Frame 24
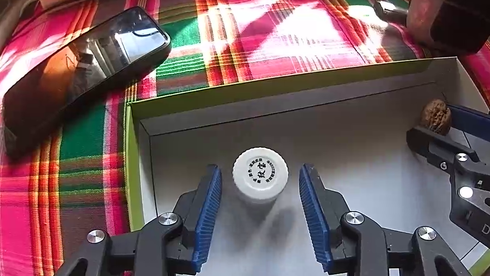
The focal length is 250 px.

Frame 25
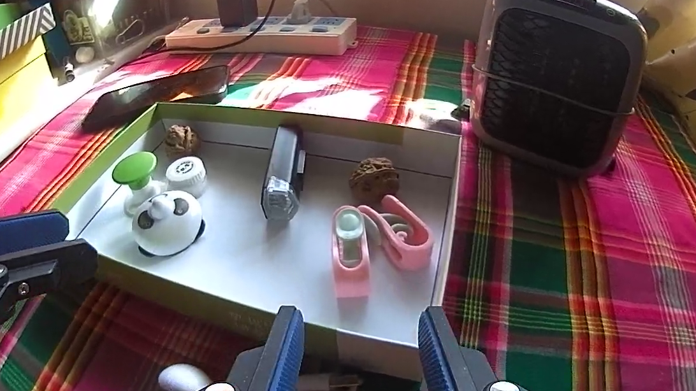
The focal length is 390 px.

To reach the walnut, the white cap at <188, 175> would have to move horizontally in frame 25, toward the right.
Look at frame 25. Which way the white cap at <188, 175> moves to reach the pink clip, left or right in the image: right.
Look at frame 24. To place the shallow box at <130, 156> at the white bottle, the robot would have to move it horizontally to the right in the image.
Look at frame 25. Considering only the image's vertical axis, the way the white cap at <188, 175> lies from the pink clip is up.
